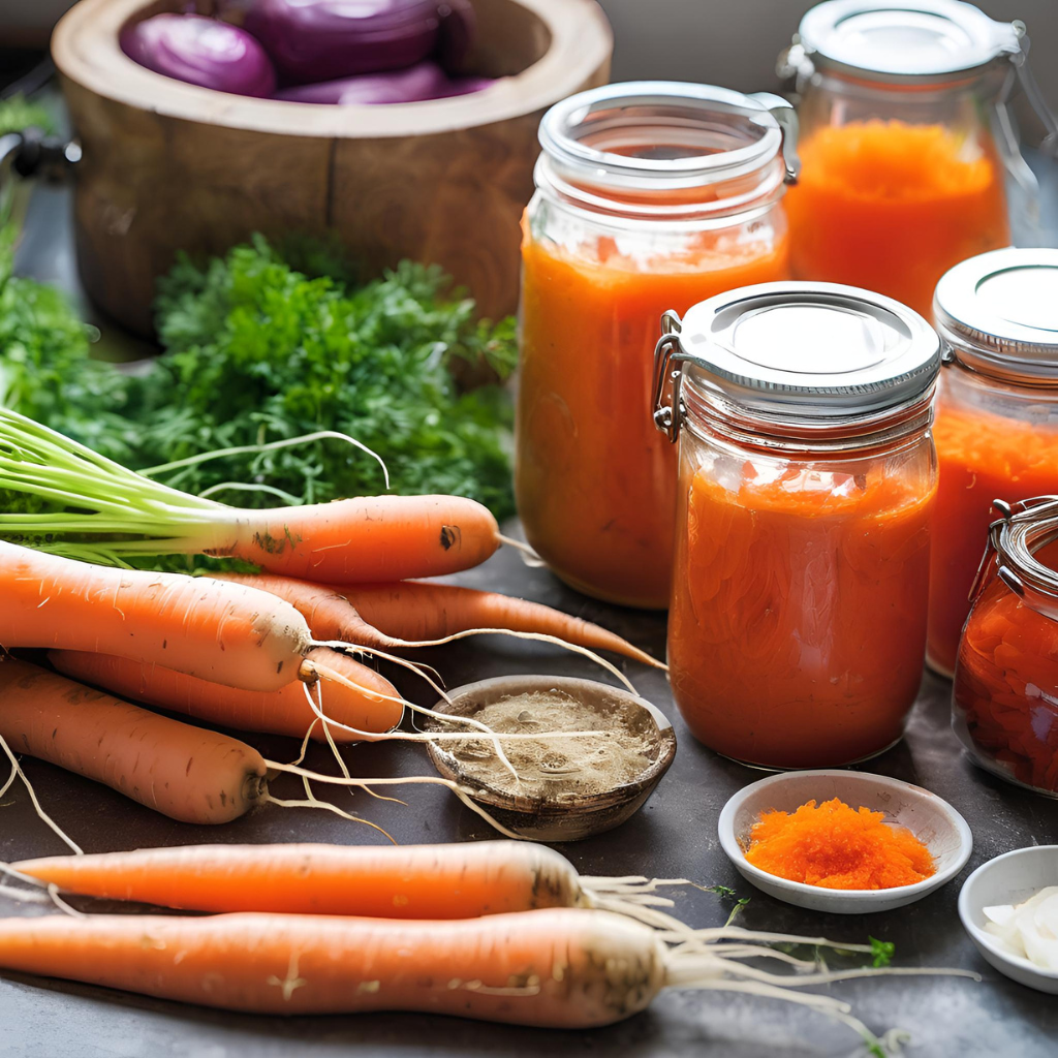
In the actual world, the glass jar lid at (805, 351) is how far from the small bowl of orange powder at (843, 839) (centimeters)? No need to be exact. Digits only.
16
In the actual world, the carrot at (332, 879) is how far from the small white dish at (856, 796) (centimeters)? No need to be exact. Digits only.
18
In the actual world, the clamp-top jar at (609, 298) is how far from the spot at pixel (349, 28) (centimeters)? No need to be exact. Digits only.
32
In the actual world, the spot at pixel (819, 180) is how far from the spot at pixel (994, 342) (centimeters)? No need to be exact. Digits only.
18
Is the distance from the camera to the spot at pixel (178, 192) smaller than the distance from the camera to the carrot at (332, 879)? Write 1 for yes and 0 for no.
0
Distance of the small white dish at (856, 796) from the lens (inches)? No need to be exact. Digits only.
26
